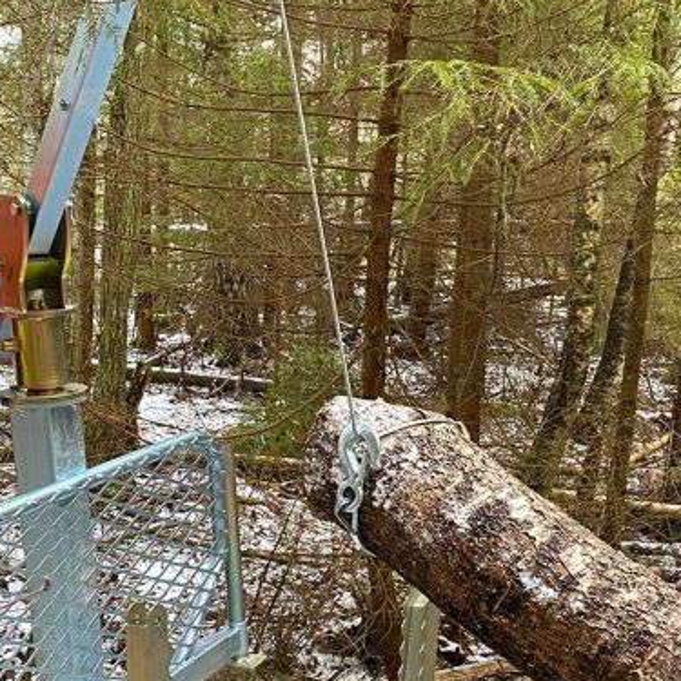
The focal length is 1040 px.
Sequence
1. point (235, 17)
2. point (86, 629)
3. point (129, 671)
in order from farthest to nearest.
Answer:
1. point (235, 17)
2. point (86, 629)
3. point (129, 671)

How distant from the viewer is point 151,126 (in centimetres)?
588

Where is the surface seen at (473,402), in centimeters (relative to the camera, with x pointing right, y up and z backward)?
(65, -30, -506)

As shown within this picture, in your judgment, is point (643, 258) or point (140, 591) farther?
point (643, 258)

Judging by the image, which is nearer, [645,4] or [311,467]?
[311,467]

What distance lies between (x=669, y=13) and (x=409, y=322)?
240cm

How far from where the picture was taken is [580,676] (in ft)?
7.67

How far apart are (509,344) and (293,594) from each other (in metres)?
1.67

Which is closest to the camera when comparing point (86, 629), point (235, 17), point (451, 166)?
point (86, 629)

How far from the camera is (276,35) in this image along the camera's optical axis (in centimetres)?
529

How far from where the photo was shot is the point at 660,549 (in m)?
6.82

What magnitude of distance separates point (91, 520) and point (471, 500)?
98 cm

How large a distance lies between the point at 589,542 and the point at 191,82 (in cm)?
388

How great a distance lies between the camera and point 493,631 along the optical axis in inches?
97.4

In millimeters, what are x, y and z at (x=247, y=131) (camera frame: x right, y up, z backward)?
(-489, 1096, -5681)

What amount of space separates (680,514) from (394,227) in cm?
313

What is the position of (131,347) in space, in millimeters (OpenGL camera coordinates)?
(-1688, -68, -8498)

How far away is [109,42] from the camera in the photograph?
2.72m

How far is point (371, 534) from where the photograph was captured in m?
2.67

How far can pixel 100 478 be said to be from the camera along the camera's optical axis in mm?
2693

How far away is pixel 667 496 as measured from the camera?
23.3ft

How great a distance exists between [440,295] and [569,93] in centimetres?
124
